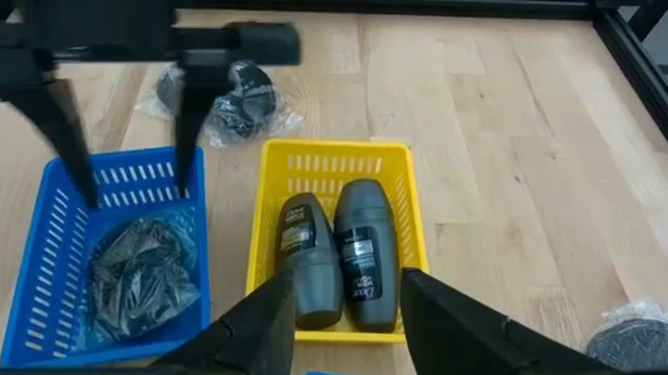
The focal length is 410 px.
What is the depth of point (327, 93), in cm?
42.8
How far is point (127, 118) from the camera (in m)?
0.40
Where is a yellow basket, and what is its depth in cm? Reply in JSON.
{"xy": [312, 167], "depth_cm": 32.6}
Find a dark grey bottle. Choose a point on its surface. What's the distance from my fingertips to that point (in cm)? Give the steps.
Where the fingertips would meet: pixel (347, 286), depth ≈ 10.9 cm
Dark grey bottle: pixel (307, 256), depth ≈ 27.4 cm
Ahead = object depth - fingertip depth = 27.4 - 10.9 = 16.5 cm
Right of the fingertips ≈ -1.1 cm
Down from the fingertips ≈ 0.8 cm
Total distance = √(ahead² + right² + down²) = √(16.5² + (-1.1)² + 0.8²) = 16.6 cm
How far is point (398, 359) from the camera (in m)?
0.28
